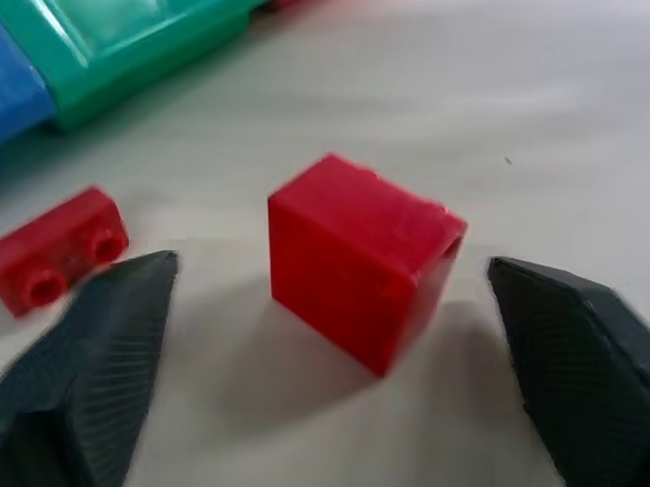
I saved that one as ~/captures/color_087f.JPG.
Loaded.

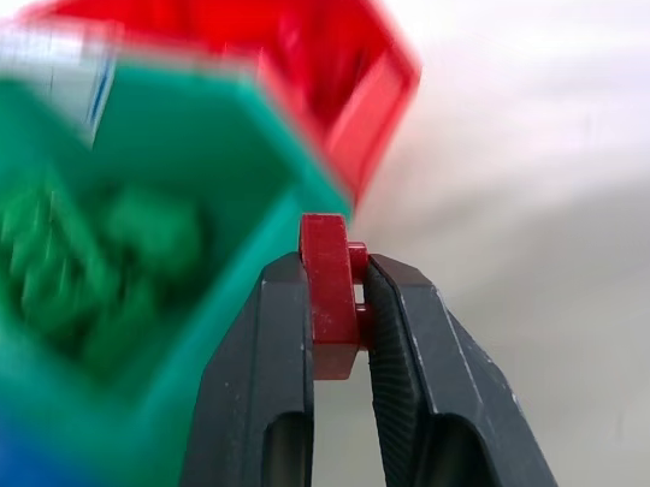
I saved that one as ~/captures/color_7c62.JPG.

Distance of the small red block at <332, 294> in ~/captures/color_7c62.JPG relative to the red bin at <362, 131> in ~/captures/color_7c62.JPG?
Roughly 14.3 centimetres.
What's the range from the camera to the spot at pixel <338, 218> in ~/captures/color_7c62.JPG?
Roughly 10.7 centimetres.
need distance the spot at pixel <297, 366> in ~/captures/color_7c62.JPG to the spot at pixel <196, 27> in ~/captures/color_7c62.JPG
Roughly 27.3 centimetres.
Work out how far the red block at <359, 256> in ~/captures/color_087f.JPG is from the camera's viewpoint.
Roughly 8.8 centimetres.
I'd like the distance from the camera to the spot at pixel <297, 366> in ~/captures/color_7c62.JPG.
Roughly 6.3 centimetres.
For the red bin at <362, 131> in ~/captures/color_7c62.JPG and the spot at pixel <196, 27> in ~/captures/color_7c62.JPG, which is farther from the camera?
The spot at pixel <196, 27> in ~/captures/color_7c62.JPG.
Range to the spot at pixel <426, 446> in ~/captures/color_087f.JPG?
Roughly 9.3 centimetres.
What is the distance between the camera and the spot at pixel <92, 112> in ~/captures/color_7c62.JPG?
Roughly 18.8 centimetres.
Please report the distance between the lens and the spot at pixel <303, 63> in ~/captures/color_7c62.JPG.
Roughly 27.2 centimetres.
